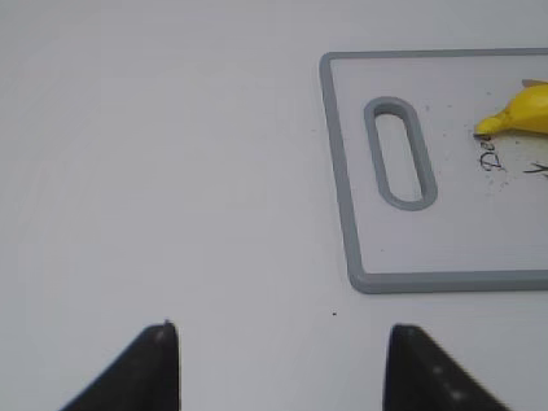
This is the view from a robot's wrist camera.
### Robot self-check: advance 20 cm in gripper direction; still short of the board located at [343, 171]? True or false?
True.

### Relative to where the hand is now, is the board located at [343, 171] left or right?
right

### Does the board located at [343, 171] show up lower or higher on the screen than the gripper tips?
Higher.

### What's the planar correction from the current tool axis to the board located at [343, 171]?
4.8 cm to the right; 6.3 cm down.

